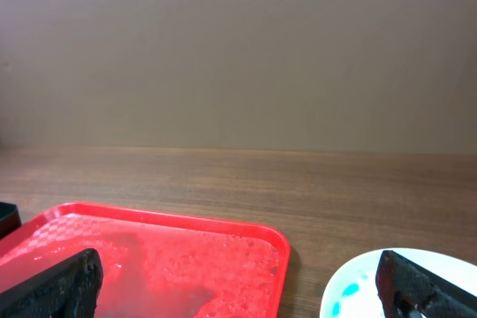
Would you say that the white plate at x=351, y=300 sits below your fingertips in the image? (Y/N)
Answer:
Y.
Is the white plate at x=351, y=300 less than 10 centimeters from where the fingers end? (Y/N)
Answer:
N.
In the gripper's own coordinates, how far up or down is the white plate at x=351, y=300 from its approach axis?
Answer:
Down 16.6 centimeters.
